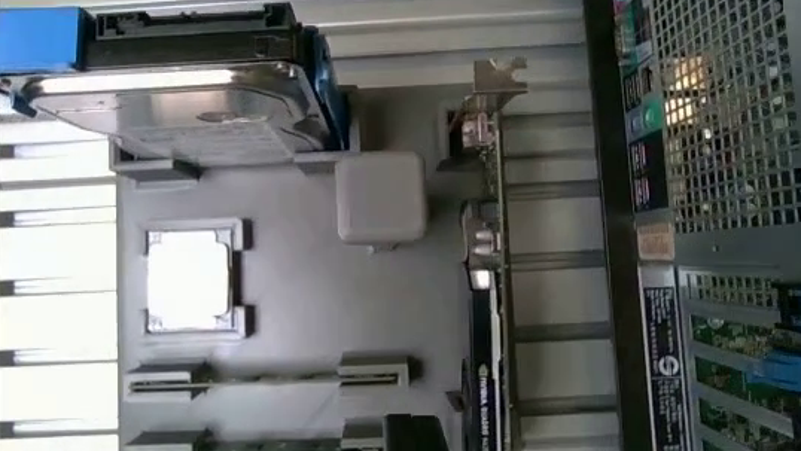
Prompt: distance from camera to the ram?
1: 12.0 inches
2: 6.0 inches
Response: 1

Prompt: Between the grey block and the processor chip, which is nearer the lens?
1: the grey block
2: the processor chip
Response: 1

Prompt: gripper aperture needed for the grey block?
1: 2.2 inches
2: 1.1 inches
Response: 2

